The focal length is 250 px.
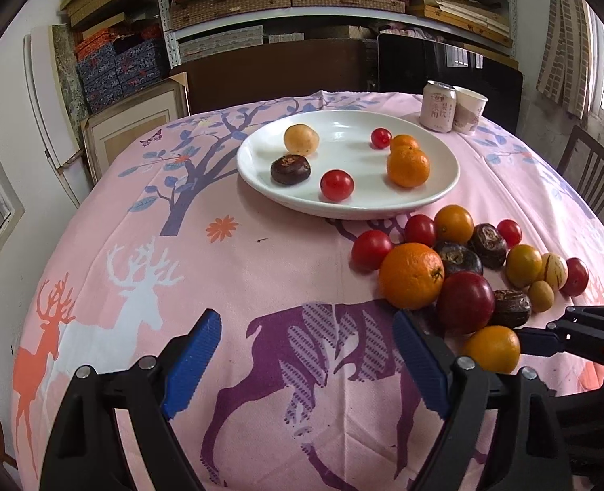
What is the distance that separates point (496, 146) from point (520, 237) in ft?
0.899

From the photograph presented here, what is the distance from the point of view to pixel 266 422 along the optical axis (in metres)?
0.118

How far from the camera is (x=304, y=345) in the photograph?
151 millimetres

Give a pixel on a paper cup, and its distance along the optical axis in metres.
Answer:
(468,109), 0.328 metres

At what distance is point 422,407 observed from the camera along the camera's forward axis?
0.373 feet

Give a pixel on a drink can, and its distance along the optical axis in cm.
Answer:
[438, 106], 33.5 cm

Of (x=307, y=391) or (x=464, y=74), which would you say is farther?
(x=464, y=74)

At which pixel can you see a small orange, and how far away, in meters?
(491,349), 0.106 meters

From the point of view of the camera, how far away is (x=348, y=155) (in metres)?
0.299

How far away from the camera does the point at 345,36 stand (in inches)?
33.00

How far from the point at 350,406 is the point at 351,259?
0.110 meters

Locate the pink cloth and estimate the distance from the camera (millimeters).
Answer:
[148, 272], 198 millimeters

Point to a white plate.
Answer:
[443, 183]

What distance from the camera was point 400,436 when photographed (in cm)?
10.4

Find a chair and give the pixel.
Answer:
[597, 183]

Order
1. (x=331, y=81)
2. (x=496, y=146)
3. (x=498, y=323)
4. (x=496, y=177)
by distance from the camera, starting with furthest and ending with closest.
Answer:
(x=331, y=81) → (x=496, y=146) → (x=496, y=177) → (x=498, y=323)

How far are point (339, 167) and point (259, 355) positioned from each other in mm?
220

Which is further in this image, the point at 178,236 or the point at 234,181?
the point at 234,181

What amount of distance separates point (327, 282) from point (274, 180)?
5.02 inches

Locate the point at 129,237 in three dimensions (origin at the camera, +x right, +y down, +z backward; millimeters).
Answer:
(-194, -9, -231)

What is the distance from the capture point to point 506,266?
161mm

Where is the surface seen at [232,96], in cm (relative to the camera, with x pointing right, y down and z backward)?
(-31.3, -66.5, -94.0)

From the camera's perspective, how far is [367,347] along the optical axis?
14.6 centimetres
